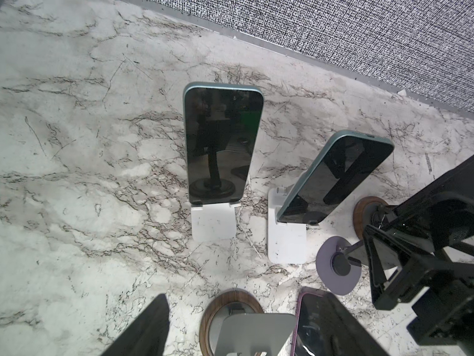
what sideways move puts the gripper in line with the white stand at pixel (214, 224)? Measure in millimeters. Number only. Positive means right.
-40
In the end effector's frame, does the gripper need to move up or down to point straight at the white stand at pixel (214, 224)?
down
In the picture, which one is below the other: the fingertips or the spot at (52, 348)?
the spot at (52, 348)
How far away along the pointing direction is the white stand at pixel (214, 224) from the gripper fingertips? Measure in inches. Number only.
7.3
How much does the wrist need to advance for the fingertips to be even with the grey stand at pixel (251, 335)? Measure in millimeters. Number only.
50
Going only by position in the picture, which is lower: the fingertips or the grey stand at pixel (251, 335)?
the grey stand at pixel (251, 335)
